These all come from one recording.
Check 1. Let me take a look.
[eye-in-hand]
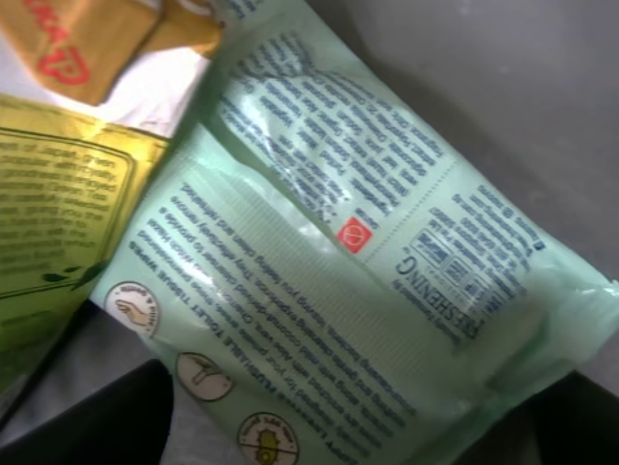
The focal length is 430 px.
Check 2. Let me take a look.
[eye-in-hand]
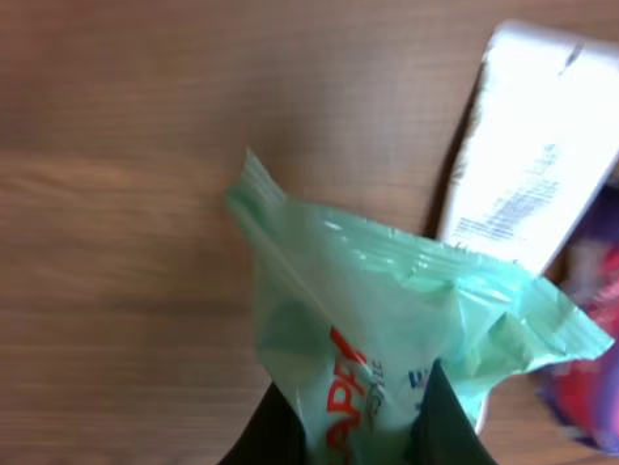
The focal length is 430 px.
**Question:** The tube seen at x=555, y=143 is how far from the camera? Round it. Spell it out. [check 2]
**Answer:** nineteen centimetres

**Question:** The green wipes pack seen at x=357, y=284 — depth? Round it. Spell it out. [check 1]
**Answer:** eight centimetres

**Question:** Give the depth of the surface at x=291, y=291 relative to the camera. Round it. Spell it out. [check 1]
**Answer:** eight centimetres

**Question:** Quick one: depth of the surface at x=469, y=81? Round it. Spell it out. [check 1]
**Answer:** nine centimetres

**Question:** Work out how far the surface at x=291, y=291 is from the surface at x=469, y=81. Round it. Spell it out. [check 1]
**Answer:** six centimetres

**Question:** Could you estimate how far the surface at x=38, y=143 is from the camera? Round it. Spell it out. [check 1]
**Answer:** six centimetres

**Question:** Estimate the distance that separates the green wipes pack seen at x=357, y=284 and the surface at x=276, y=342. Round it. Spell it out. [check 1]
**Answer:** two centimetres

